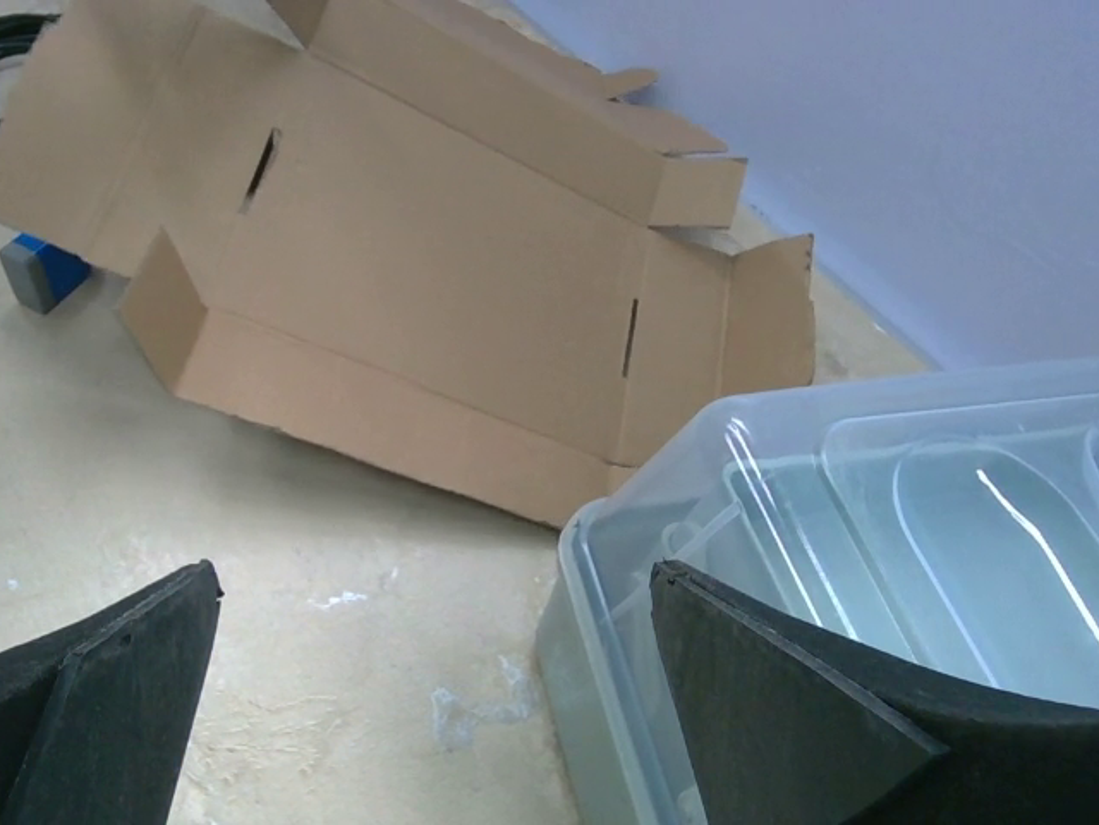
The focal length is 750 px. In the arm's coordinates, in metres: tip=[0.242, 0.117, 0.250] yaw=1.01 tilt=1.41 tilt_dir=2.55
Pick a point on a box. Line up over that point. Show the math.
Box: pixel (919, 507)
Where the gripper would land: (356, 766)
Gap right in the image ≈ 0.142 m
Gap up in the image ≈ 0.036 m
Image right, in the arm's axes = (cos(yaw), sin(yaw)) = (cos(1.01), sin(1.01)) = (0.532, 0.847)
Image up, in the arm's axes = (-sin(yaw), cos(yaw)) = (-0.847, 0.532)
Move = gap right × image right + gap up × image up = 0.142 × (0.532, 0.847) + 0.036 × (-0.847, 0.532) = (0.045, 0.139) m
Target = tip + move = (0.242, 0.117) + (0.045, 0.139) = (0.287, 0.256) m
Length of the move = √(0.045² + 0.139²) = 0.146 m
Already lined up (within 0.02 m)? 0.146 ≥ 0.02, so no
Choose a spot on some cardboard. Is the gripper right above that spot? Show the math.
Cardboard: pixel (373, 198)
Where the gripper would land: (356, 766)
Gap right in the image ≈ -0.015 m (measured parallel to the ground, though from here the point appears right of the landing spot)
Gap up in the image ≈ 0.296 m
Image right, in the arm's axes = (cos(yaw), sin(yaw)) = (cos(1.01), sin(1.01)) = (0.532, 0.847)
Image up, in the arm's axes = (-sin(yaw), cos(yaw)) = (-0.847, 0.532)
Move = gap right × image right + gap up × image up = -0.015 × (0.532, 0.847) + 0.296 × (-0.847, 0.532) = (-0.259, 0.145) m
Target = tip + move = (0.242, 0.117) + (-0.259, 0.145) = (-0.017, 0.262) m
Length of the move = √((-0.259)² + 0.145²) = 0.297 m
Lined up (within 0.02 m)? 0.297 ≥ 0.02, so no
